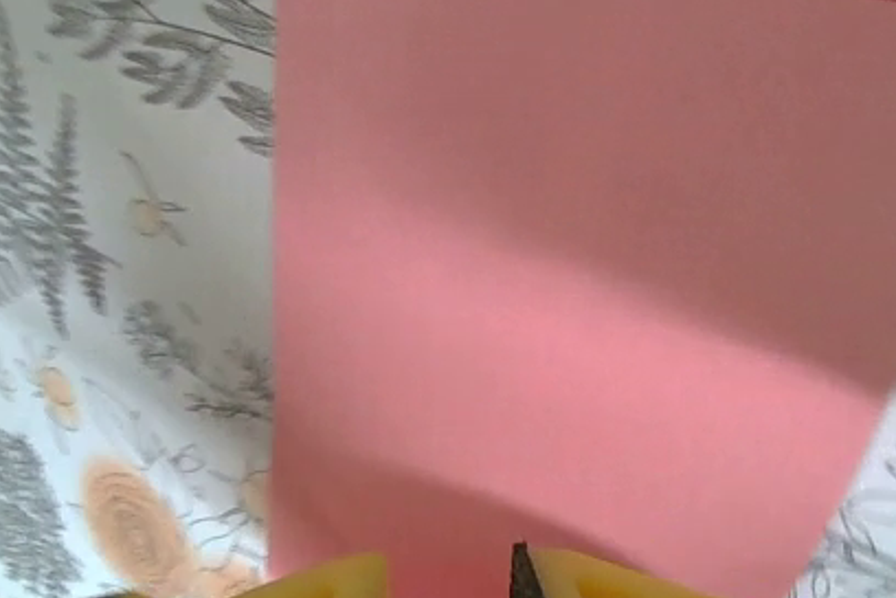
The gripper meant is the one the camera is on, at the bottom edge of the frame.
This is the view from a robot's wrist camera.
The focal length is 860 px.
1. Distance of the paper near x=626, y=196 from the gripper fingertips?
5.6 centimeters
